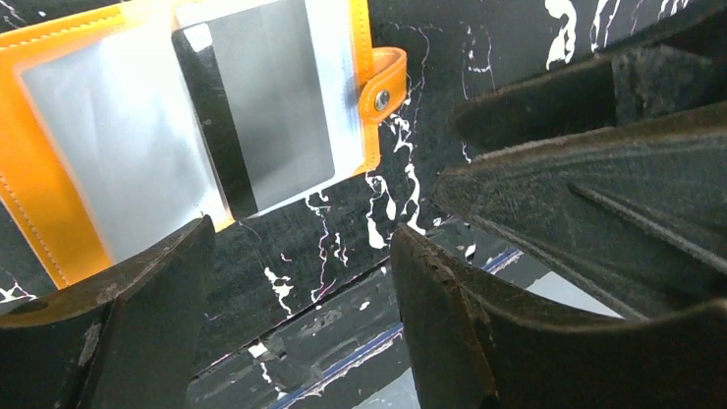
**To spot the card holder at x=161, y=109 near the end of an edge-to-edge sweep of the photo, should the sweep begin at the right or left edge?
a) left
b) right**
b

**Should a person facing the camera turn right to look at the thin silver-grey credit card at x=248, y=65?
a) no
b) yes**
b

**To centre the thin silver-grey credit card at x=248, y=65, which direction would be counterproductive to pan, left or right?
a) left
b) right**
b

